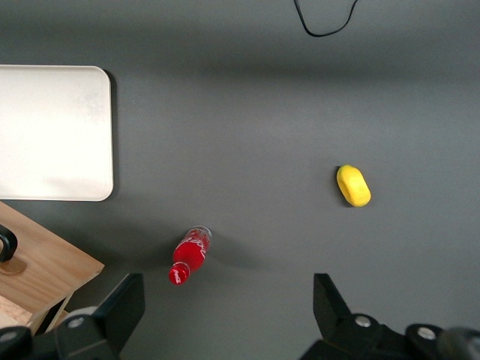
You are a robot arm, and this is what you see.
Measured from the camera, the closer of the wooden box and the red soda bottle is the wooden box.
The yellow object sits 54 cm from the camera.
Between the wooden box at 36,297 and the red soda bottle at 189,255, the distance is 21 cm.
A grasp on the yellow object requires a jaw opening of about 5 cm.
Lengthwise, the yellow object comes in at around 9 cm.
